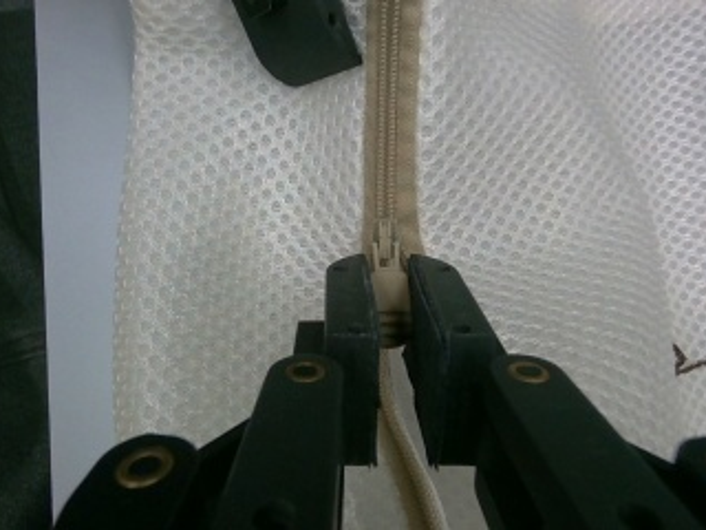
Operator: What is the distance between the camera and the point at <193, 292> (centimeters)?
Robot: 12.2 cm
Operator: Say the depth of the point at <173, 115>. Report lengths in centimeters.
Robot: 12.7 cm
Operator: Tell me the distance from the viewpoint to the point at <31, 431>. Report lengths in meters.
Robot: 0.197 m
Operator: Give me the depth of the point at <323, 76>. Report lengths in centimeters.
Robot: 12.2 cm
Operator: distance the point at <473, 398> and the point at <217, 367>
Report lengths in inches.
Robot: 2.3 in
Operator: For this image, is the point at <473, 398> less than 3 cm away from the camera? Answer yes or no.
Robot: no
